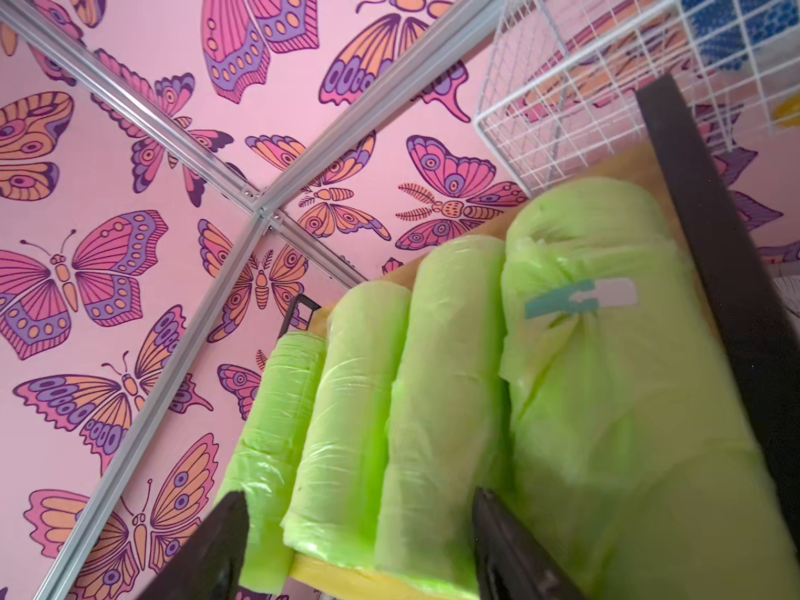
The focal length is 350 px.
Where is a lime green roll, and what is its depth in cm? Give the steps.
Position in the image: (448, 397)
Endpoints: (430, 587), (468, 236)
Apparent size = sqrt((468 - 430)**2 + (587 - 236)**2) = 353 px
Real size ~ 11.4 cm
Distance = focal length * real size / apparent size = 350 * 11.4 / 353 = 11.3 cm
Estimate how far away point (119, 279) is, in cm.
54.5
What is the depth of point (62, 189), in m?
0.515
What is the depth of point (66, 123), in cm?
52.6
